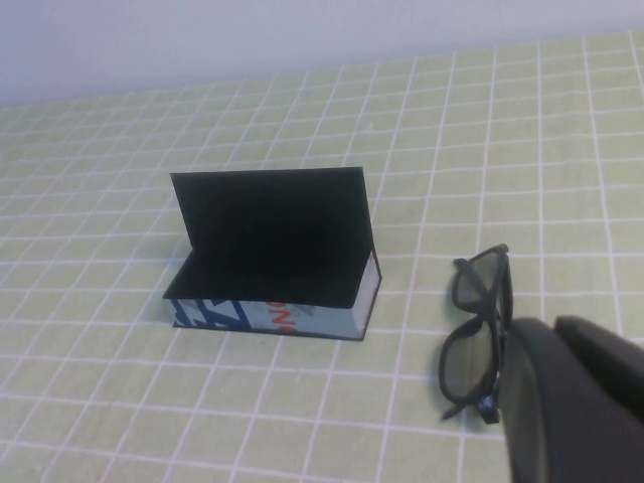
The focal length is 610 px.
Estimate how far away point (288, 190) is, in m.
0.454
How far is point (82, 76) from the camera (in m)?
0.911
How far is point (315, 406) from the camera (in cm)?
42.0
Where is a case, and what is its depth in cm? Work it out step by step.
Position in the image: (273, 253)
Edges: (269, 332), (279, 170)
Size in the image = sqrt((279 - 269)^2 + (332 - 170)^2) = 162 px
Actual size: about 12.6 cm
Distance = focal length * actual size / size in the image = 610 * 12.6 / 162 = 47.4 cm
